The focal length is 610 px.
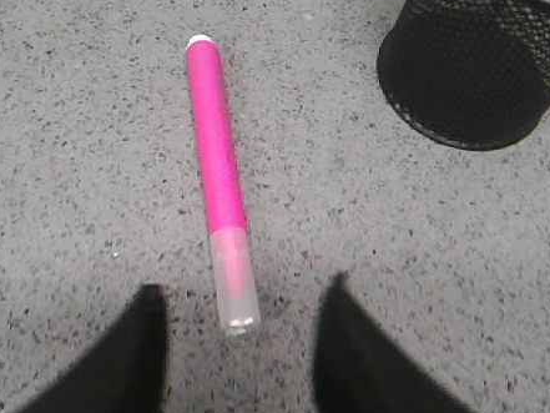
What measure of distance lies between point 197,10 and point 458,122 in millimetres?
136

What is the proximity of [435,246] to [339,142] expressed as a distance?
6.1 cm

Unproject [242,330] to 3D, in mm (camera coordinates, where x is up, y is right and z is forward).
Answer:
(-47, -12, 238)

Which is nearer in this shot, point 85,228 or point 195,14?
point 85,228

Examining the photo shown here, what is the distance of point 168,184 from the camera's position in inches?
10.23

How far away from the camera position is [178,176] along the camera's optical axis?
0.859 ft

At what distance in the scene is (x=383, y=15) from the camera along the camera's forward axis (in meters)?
0.313

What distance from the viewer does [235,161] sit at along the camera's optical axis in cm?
25.7

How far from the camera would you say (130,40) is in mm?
286

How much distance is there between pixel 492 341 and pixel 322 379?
14.8cm

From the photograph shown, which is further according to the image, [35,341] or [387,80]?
[387,80]

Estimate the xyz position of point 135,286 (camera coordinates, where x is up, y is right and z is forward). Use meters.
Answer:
(-0.031, -0.054, 0.241)

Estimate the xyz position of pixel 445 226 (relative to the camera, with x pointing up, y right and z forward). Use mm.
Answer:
(-8, 73, 270)

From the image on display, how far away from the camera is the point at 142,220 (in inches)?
9.90

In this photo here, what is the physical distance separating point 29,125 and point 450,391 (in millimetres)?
228

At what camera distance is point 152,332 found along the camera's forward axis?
0.122m

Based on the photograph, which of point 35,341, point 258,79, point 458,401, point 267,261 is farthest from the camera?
point 258,79

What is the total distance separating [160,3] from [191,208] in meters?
0.113

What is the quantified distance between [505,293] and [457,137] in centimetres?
7.0

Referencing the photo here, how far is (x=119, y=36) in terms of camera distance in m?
0.286

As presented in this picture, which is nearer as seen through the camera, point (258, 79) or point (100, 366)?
point (100, 366)

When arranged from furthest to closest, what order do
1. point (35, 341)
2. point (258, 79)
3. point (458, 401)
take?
1. point (258, 79)
2. point (35, 341)
3. point (458, 401)

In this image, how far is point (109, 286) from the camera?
0.783 feet
